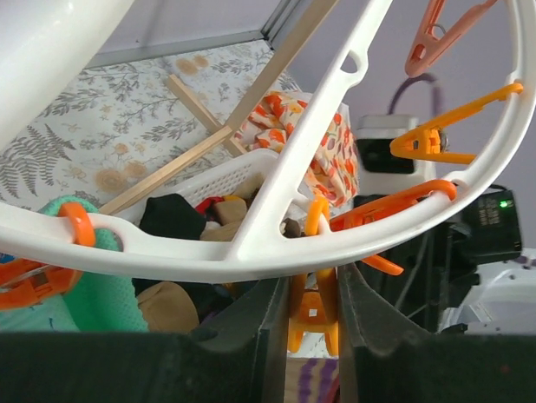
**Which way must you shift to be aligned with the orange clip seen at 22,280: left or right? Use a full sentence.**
The side of the gripper that the orange clip seen at 22,280 is on is the left.

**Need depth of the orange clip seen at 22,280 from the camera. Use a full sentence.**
The camera sees the orange clip seen at 22,280 at a depth of 104 mm.

